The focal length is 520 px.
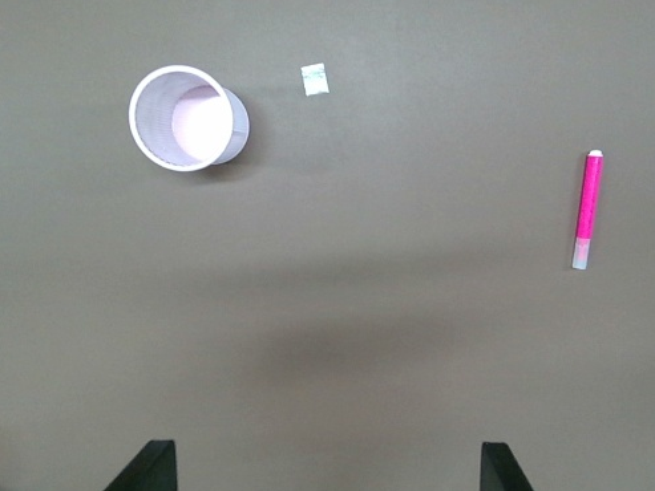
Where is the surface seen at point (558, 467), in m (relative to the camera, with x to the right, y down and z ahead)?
(0.285, 0.275, 0.607)

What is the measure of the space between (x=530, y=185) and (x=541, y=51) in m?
0.14

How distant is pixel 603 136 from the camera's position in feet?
1.75

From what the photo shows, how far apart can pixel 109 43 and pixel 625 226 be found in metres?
0.58

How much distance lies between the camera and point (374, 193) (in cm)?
55.4

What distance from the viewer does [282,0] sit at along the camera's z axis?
0.52 m

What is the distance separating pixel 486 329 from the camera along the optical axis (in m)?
0.58

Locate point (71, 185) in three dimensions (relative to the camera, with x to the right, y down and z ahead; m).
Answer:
(-0.270, -0.064, 0.562)

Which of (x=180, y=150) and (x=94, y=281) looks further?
(x=94, y=281)

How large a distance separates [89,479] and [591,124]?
2.321 ft

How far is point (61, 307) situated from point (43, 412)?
0.434ft

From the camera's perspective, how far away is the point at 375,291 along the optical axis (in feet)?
1.88

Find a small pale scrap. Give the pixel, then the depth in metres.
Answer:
(315, 81), 0.535 metres

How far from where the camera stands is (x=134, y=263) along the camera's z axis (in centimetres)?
57.6

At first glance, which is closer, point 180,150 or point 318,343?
point 180,150

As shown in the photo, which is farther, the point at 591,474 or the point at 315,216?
the point at 591,474

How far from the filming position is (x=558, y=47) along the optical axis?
519 millimetres

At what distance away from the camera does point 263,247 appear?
0.57 meters
